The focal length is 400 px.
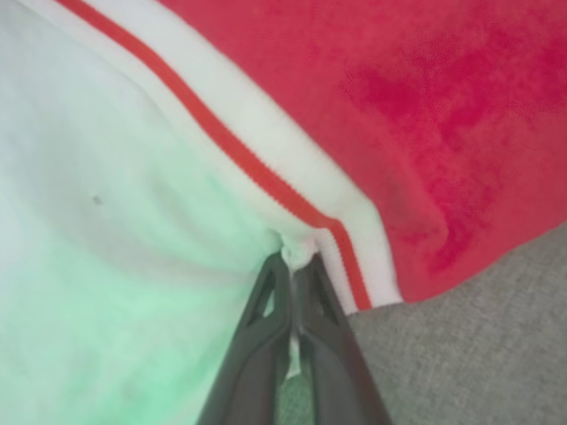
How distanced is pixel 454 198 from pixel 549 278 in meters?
0.030

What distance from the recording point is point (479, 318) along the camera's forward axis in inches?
3.79

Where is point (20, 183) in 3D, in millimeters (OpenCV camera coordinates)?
(-73, -8, 112)

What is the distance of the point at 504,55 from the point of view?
9.8 cm

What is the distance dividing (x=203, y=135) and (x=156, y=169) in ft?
0.051

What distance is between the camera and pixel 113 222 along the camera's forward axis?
0.352ft

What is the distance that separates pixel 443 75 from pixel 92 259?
0.105 metres

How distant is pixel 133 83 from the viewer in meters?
0.112

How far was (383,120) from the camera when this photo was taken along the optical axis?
101 mm

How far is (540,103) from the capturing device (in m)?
0.095

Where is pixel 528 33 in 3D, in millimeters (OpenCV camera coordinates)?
(63, -46, 97)

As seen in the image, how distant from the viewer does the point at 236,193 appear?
0.343ft

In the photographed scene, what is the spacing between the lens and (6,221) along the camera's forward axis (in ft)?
0.373

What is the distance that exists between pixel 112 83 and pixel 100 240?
1.74 inches

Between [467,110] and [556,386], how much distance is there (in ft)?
0.237

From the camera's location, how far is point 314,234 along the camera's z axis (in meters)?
0.102

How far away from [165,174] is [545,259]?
0.323 ft

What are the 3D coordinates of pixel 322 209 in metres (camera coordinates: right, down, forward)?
(0.010, -0.001, 0.102)
